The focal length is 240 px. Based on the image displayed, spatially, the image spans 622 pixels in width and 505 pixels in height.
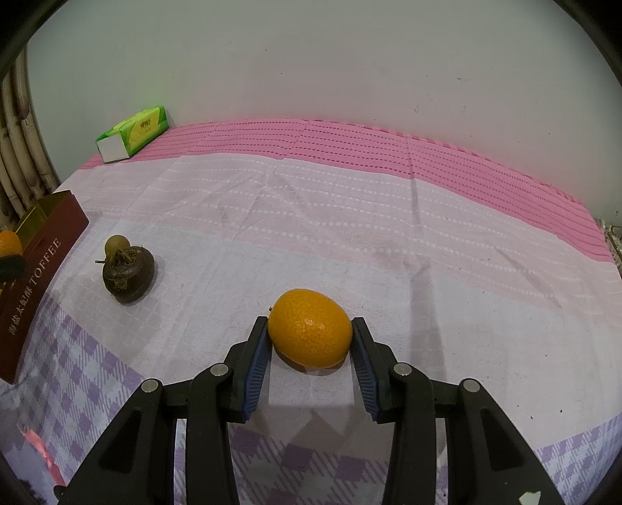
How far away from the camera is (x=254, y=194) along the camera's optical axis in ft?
0.677

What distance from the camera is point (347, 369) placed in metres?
0.112

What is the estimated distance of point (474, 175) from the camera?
0.817ft

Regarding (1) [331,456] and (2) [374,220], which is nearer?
(1) [331,456]

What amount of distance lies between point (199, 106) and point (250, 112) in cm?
11.1

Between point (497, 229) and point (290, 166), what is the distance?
0.225m

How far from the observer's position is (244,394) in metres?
0.069

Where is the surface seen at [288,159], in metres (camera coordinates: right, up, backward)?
(-0.024, 0.117, -0.249)

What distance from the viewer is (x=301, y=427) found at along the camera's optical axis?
9.3 centimetres

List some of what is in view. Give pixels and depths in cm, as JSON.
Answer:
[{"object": "tissue pack", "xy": [134, 132], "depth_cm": 29.8}, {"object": "cloth", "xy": [350, 218], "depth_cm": 18.4}, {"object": "kumquat", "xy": [310, 334], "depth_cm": 9.6}]

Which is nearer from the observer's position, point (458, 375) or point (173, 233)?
point (458, 375)

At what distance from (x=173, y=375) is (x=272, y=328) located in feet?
0.216

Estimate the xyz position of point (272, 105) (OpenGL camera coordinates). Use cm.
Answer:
(-6.1, 26.2, -33.1)

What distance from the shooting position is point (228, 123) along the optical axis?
0.345 metres

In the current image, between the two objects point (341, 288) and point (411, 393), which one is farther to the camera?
point (341, 288)

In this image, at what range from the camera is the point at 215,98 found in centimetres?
33.2

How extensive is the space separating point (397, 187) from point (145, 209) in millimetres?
256

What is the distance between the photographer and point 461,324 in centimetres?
12.3
